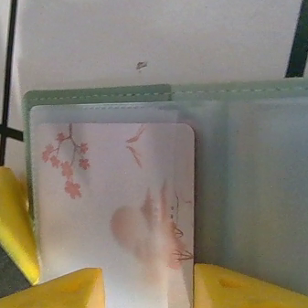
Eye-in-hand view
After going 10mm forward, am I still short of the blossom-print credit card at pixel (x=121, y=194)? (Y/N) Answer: Y
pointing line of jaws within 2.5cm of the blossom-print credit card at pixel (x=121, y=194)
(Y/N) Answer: Y
